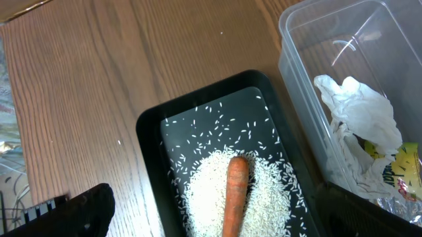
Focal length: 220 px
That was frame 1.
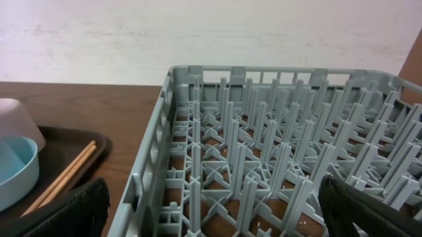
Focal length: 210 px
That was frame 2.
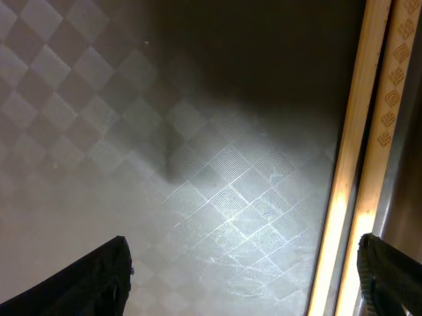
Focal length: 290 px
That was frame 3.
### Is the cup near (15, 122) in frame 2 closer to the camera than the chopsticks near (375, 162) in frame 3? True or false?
False

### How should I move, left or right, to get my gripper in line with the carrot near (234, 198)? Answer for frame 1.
right

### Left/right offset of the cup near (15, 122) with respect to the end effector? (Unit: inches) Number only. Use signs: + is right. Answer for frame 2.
-11.2

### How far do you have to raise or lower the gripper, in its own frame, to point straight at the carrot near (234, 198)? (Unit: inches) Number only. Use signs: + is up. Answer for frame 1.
-5.3

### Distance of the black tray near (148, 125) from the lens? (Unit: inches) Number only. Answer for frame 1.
12.0

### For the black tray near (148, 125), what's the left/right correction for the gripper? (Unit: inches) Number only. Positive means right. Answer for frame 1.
-3.6

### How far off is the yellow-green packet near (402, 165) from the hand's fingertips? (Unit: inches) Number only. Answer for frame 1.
11.0

